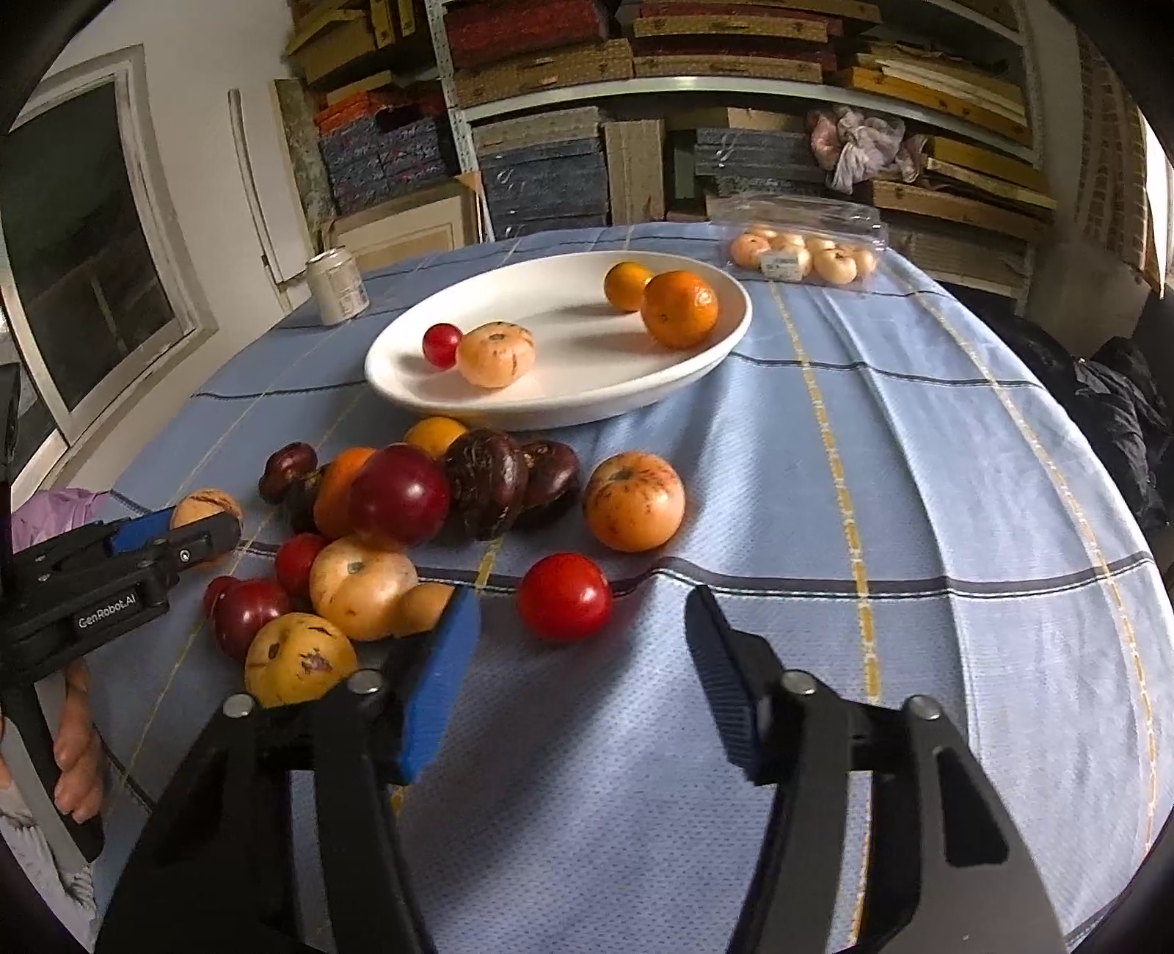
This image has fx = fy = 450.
Operator: Which way would a fan aimed from the small red tomato at [564, 594] at the tan round fruit at [356, 584] push the air, right or left as seen by the camera?
Options: left | right
Robot: left
Operator: A gripper sweeps horizontally across the image from the left edge to the right edge. Which does it pass first, the tan round fruit at [356, 584] or the small red tomato at [564, 594]?
Options: the tan round fruit | the small red tomato
Robot: the tan round fruit
